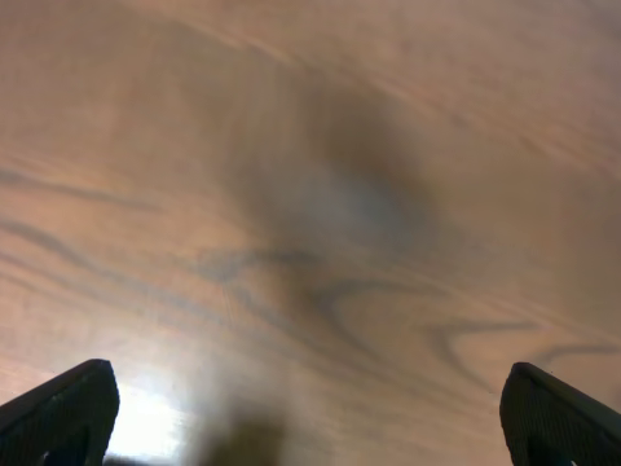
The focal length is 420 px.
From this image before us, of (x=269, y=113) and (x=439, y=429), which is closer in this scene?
(x=439, y=429)

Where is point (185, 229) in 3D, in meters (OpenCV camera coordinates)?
(-0.107, -0.003, 0.360)

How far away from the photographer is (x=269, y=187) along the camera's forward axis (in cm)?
38.3

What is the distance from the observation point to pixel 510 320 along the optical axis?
39.2 centimetres

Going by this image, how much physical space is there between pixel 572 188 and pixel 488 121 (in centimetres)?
11.3

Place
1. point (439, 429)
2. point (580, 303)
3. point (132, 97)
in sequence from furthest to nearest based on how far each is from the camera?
point (580, 303) → point (132, 97) → point (439, 429)

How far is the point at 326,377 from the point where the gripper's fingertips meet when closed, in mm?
270

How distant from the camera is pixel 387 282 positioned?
1.247 feet

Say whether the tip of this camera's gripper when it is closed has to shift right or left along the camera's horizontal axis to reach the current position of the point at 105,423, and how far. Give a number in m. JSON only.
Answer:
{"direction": "left", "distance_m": 0.043}

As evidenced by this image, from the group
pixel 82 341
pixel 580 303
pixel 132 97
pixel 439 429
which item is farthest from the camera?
pixel 580 303

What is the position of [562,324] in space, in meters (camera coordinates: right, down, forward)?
(0.240, 0.087, 0.401)

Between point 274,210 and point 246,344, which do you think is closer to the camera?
point 246,344

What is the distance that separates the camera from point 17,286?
0.325 m

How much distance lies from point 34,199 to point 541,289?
1.521ft

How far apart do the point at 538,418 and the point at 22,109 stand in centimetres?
43.1

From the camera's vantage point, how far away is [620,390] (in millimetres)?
394

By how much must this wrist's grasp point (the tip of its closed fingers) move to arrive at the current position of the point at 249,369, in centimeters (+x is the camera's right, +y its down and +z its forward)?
(-4.8, 7.7, 24.6)

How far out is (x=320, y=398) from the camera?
1.133 ft

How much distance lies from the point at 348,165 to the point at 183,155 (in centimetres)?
15.3

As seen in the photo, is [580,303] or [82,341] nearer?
[82,341]

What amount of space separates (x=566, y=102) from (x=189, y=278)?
1.458 feet

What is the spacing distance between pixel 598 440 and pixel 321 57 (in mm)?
420

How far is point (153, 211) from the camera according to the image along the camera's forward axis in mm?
359

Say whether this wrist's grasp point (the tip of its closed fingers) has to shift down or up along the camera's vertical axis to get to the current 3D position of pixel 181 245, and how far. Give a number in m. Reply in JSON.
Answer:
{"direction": "up", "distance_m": 0.023}

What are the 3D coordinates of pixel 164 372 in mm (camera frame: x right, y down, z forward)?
(-115, 110, 329)

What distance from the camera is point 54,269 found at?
333 mm

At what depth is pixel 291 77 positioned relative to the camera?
0.415 meters
